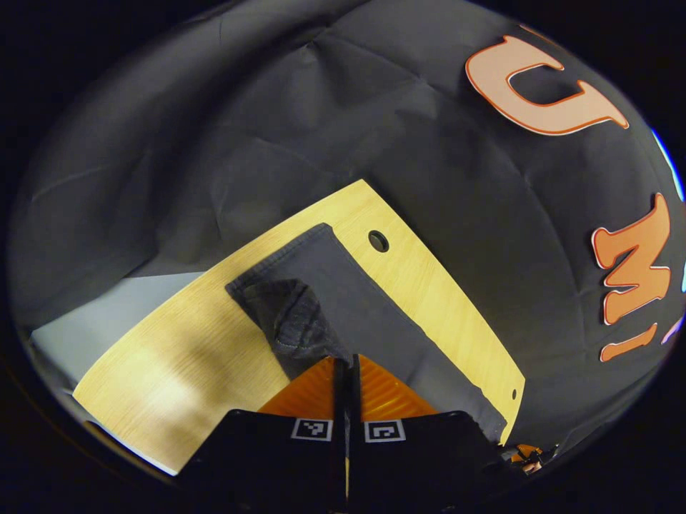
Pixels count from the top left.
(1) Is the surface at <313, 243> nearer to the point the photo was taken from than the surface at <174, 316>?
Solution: No
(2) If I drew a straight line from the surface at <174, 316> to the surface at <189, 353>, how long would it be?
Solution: 48 mm or so.
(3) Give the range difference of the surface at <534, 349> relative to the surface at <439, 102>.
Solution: 177 mm farther.
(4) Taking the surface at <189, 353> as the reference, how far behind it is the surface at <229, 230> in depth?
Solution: It's 507 mm deeper.
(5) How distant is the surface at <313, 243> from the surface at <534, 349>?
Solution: I'd say 797 mm.
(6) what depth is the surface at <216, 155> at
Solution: Roughly 452 mm from the viewpoint.
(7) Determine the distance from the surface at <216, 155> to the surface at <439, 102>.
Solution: I get 523 mm.
